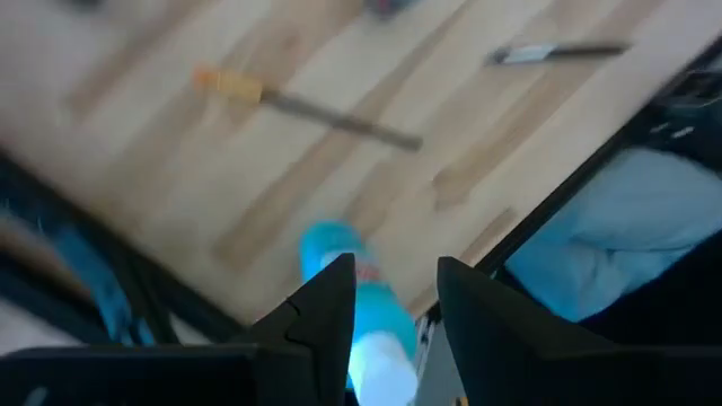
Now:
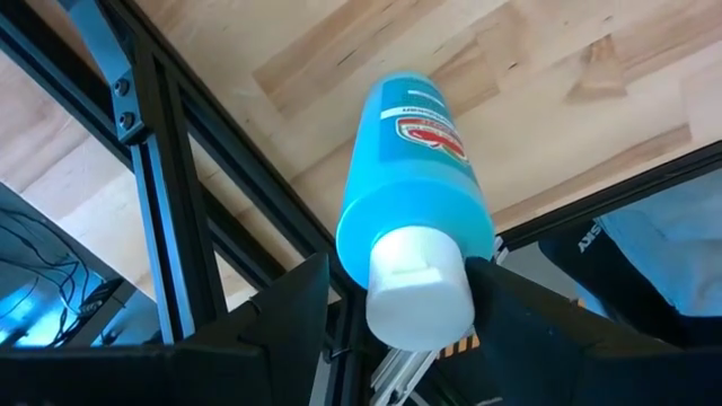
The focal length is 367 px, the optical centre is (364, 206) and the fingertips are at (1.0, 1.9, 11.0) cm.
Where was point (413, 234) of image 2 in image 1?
[368, 338]
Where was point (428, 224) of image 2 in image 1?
[378, 329]
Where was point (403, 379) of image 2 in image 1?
out of view
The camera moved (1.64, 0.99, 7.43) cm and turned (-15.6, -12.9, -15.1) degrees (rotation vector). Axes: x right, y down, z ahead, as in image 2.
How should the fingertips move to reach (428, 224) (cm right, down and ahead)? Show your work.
Same point in image 1: (378, 329)
Lens distortion: small
Corrected for the turn = (378, 329) rotated by (15.6, 12.9, 15.1) degrees = (440, 237)
Parallax in y = 237 − 224 = 13 px
Pixels from centre = 237 − 206 = 31 px
Depth = (focal length × move down − pixels from centre × move ahead) ÷ parallax = (367 × 0.99 − 31 × 7.43) ÷ 13 = (363.33 − 230.33) ÷ 13 = 133 ÷ 13 = 10.2 cm
Right of the camera = (x − centre x) × depth ÷ focal length = (428 − 364) × 10.2 ÷ 367 = 1.8 cm
Down from the camera = (y − centre y) × depth ÷ focal length = (224 − 206) × 10.2 ÷ 367 = 0.5 cm
Offset = (right, down, depth) − fingertips = (1.8, 0.5, 10.2) − (1.0, 1.9, 11.0) = (0.8, -1.4, -0.8) cm
Between the fingers? maybe
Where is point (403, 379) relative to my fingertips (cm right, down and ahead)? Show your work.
Same point in image 1: out of view, so can't triangulate
Estimated depth ≈ 23.8 cm
Right of the camera = (x − centre x) × depth ÷ focal length = (403 − 364) × 23.8 ÷ 367 = 2.5 cm
Down from the camera = (y − centre y) × depth ÷ focal length = (379 − 206) × 23.8 ÷ 367 = 11.2 cm
Offset = (right, down, depth) − fingertips = (2.5, 11.2, 23.8) − (1.0, 1.9, 11.0) = (1.5, 9.3, 12.8) cm
Between the fingers? no
